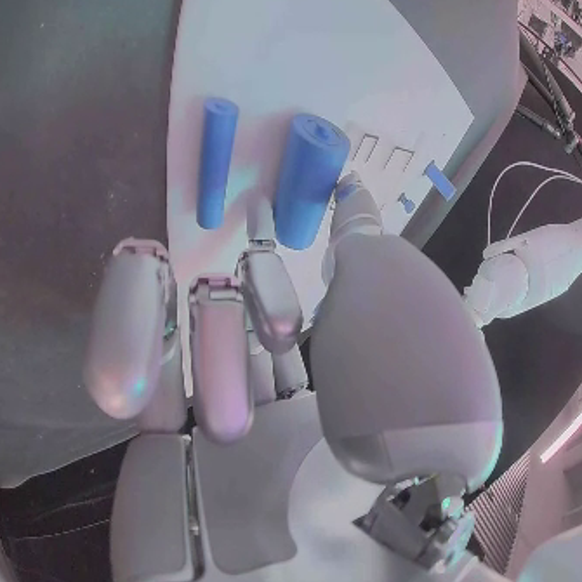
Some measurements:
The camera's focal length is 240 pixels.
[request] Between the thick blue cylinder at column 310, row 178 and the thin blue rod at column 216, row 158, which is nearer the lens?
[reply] The thin blue rod
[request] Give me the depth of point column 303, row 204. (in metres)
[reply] Around 0.117 meters
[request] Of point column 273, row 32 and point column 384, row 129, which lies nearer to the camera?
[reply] Point column 273, row 32
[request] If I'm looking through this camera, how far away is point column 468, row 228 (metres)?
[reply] Around 0.594 meters
